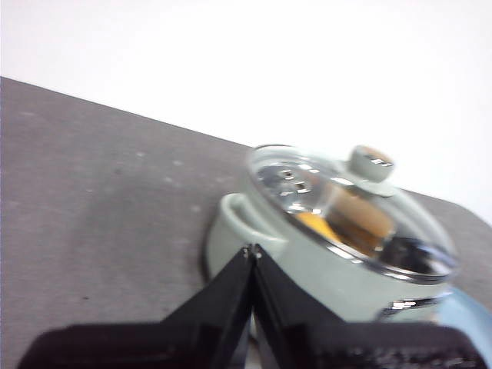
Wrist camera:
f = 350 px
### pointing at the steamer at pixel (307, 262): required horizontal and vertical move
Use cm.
The offset is 4.5 cm to the right and 8.5 cm down.

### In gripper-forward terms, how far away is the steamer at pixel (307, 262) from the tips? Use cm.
Still 12.7 cm.

